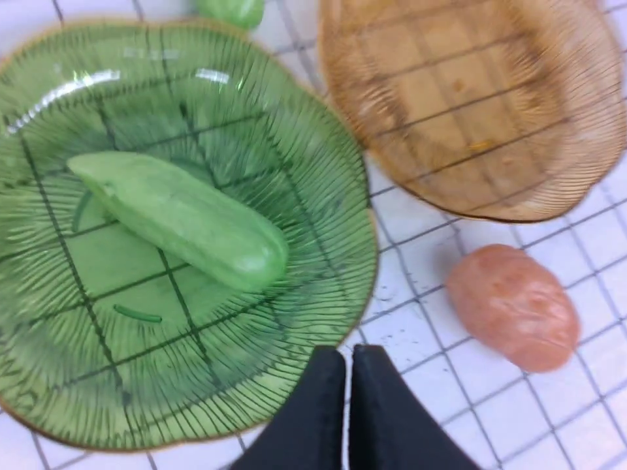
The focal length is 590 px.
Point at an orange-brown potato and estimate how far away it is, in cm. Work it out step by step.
Pixel: (514, 307)
Opposite edges: (457, 262), (573, 351)
Apparent size = √((573 − 457)² + (351 − 262)²) = 146 px
Physical size ≈ 9.0 cm
Distance = focal length × physical size ÷ apparent size = 590 × 9.0 ÷ 146 = 36.4 cm
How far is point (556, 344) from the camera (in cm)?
36.3
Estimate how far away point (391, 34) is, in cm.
45.0
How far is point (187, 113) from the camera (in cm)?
38.3
